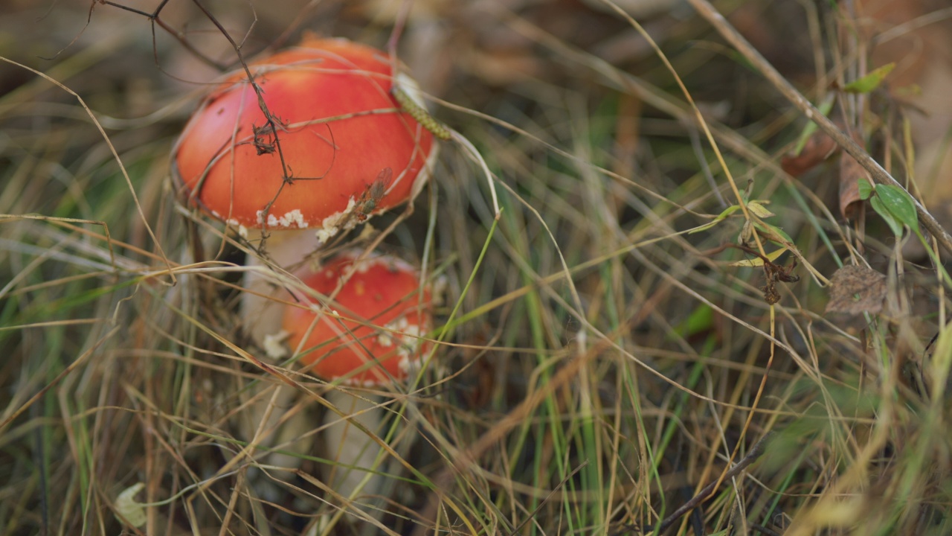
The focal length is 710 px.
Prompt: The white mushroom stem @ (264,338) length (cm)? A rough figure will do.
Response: Around 10 centimeters

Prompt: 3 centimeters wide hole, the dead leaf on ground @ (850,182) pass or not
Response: Yes

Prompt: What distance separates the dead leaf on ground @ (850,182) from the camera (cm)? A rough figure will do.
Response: Around 28 centimeters

